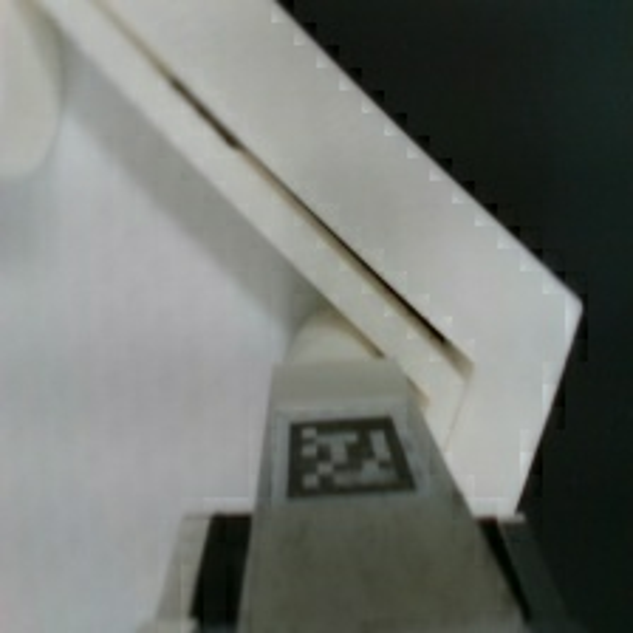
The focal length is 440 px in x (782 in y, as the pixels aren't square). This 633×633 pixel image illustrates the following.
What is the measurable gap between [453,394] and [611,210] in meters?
0.064

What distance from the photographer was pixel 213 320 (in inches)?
5.55

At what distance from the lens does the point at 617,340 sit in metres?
0.137

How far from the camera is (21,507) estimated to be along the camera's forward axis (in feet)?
0.489

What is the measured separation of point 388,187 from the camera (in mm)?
109

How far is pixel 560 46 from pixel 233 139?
0.096 meters

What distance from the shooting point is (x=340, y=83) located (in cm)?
10.8

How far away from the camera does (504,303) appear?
0.111 meters

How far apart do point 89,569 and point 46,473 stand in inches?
0.89

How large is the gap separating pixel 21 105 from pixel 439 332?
0.118m

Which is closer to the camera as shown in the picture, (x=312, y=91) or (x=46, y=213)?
(x=312, y=91)

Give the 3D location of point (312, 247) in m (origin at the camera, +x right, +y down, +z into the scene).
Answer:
(-0.002, -0.009, 0.112)

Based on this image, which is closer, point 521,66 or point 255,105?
point 255,105

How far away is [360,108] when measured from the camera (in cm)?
10.8

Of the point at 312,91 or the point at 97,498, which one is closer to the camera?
the point at 312,91

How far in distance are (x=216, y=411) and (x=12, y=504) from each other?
7.2 centimetres

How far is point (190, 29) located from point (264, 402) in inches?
2.60

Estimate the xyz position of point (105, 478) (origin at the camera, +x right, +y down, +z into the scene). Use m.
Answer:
(-0.070, 0.031, 0.147)

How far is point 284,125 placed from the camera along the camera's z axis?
10.9cm

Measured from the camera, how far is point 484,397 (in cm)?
11.3

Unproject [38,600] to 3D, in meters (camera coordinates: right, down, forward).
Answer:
(-0.096, 0.055, 0.151)
